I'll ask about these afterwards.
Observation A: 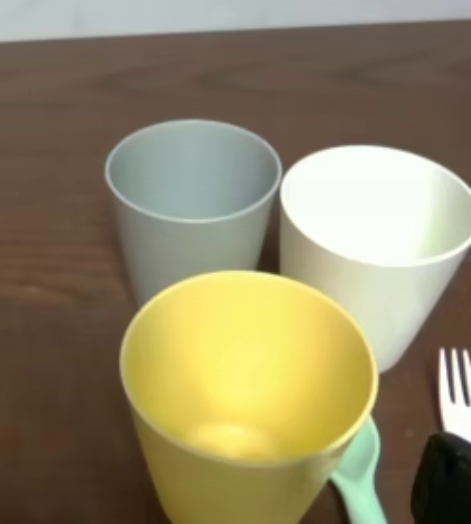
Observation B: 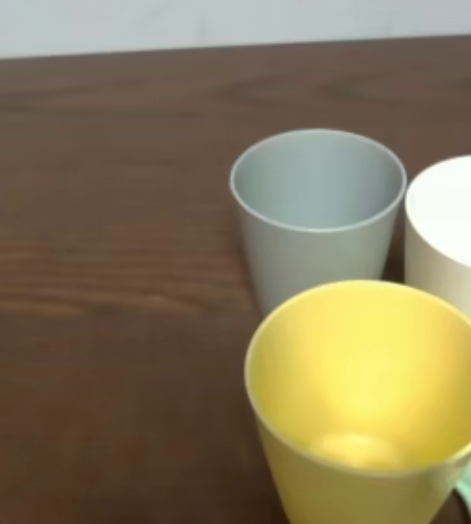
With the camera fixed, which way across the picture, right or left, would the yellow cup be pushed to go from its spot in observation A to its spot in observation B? right
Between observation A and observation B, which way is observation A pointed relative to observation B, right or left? right
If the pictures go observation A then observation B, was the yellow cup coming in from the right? no
